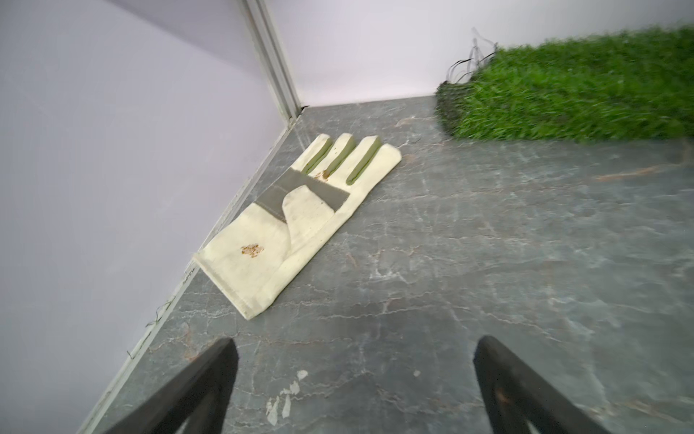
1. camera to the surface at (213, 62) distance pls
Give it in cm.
37.9 cm
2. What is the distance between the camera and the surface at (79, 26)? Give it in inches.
9.5 in
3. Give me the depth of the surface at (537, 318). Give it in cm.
17.8 cm
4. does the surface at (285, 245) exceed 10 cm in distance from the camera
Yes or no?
yes
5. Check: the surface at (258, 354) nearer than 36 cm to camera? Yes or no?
yes
